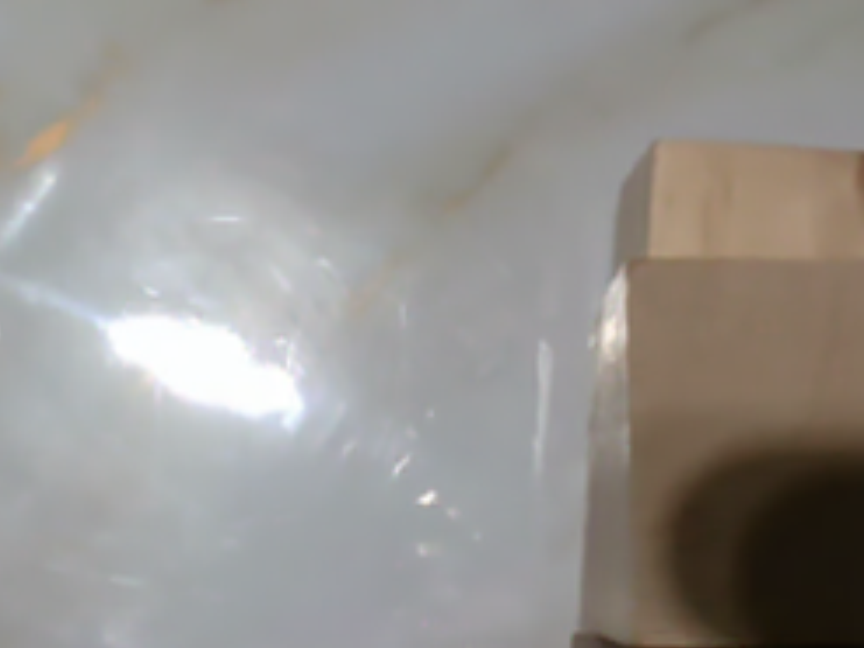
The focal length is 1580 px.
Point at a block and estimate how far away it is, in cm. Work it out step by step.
Pixel: (806, 383)
Endpoints: (802, 264), (802, 646)
Apparent size = 646 - 264 = 382 px
Actual size: about 4.6 cm
Depth = focal length * actual size / apparent size = 1580 * 4.6 / 382 = 19.0 cm
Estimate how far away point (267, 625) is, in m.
0.29
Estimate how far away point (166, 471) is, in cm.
29.1
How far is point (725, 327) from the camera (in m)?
0.19
